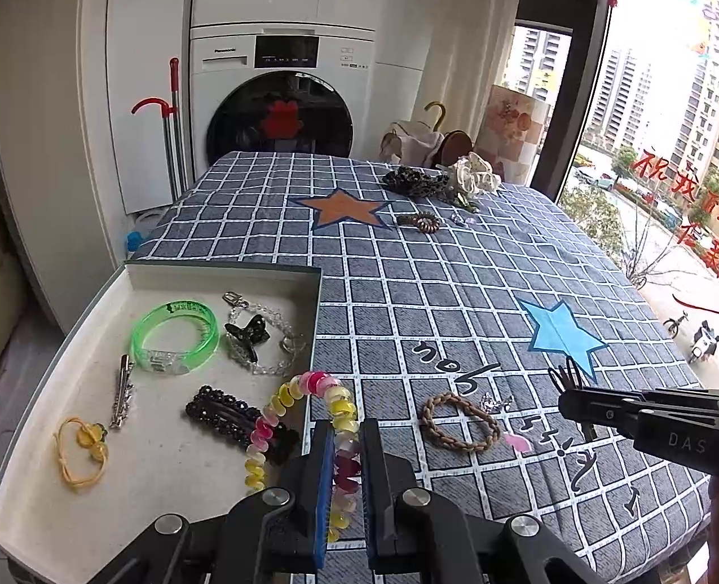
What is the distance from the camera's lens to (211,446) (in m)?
0.199

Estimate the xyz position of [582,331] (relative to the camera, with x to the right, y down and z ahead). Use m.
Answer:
(0.271, 0.038, 0.360)

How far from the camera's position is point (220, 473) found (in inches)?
7.29

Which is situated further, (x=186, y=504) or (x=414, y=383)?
(x=414, y=383)

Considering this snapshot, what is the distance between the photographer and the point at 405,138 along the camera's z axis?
3.448 feet

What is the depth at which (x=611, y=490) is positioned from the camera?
19.8 centimetres

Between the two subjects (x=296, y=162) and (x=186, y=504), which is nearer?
(x=186, y=504)

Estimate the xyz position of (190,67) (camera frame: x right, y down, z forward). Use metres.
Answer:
(-0.486, -0.696, 0.798)

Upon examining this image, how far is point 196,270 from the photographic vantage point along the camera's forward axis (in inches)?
12.24

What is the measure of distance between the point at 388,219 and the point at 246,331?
300 mm

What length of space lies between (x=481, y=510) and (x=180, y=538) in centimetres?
20.2

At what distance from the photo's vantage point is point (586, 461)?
21.8 cm

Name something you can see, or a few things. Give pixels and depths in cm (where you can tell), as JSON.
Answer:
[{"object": "yellow band", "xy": [82, 451]}, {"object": "green bangle", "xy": [175, 338]}, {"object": "braided brown bracelet", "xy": [460, 423]}, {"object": "silver clip", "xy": [122, 397], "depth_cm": 20.6}, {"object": "black beaded clip", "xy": [223, 414], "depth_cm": 21.2}, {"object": "white tray", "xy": [79, 479], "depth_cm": 15.3}]

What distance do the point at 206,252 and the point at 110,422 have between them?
0.236 meters

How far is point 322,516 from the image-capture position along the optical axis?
70 mm

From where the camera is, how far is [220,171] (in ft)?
1.969

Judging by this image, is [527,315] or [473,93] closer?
[527,315]
